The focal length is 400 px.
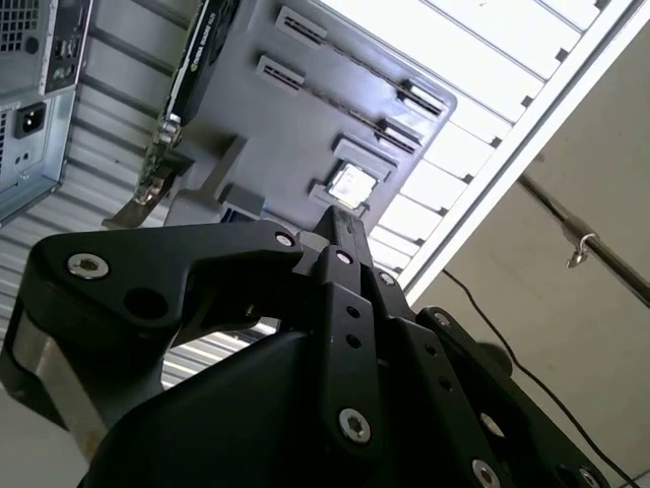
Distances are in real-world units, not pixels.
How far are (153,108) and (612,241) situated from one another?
1527mm

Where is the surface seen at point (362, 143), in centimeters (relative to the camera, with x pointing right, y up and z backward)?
(3.3, 8.6, -34.8)

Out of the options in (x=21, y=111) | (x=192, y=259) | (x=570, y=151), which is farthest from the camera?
(x=570, y=151)

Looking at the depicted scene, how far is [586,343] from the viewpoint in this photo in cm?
159.7

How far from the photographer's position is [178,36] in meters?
0.312

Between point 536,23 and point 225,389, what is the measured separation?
0.358 m

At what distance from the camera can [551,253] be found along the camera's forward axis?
137.9 centimetres

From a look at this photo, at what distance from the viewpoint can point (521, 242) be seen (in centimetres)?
135.4

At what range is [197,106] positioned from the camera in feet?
0.989

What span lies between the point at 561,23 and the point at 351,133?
18.0 centimetres

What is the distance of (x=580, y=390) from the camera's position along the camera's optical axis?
1750mm

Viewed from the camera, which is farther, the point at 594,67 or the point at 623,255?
the point at 623,255

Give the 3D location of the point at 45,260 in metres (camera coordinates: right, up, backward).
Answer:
(-0.046, -0.003, -0.065)

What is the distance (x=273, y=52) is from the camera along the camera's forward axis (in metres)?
0.311

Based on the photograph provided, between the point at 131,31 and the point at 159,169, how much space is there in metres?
0.108

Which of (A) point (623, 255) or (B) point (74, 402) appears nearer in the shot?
(B) point (74, 402)

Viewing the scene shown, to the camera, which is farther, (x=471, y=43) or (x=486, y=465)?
(x=471, y=43)

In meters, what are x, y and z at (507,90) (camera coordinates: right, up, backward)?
(0.153, 0.127, -0.333)

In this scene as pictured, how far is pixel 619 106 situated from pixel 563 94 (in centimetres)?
104.9

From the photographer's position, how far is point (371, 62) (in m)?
0.316

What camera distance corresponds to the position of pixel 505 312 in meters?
1.510

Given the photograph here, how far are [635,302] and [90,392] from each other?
188.1 centimetres

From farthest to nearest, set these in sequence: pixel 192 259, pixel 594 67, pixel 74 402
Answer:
pixel 594 67 → pixel 192 259 → pixel 74 402
